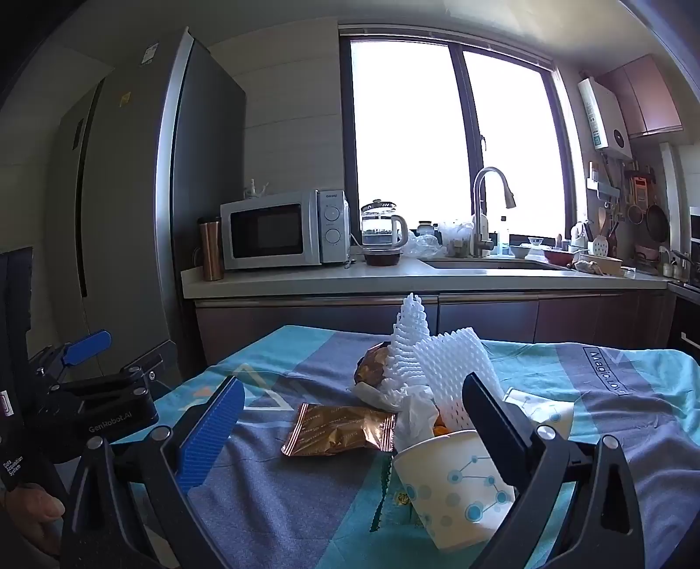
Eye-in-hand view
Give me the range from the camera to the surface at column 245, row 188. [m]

~1.163 m.

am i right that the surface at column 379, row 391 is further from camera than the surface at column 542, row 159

No.

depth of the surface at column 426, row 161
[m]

~1.222 m.

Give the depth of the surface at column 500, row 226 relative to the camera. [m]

~1.144 m.

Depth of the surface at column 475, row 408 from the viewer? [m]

~0.092 m.

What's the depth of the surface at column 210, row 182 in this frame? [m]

~0.852 m.

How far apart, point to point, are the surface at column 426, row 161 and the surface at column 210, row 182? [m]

~1.037 m.

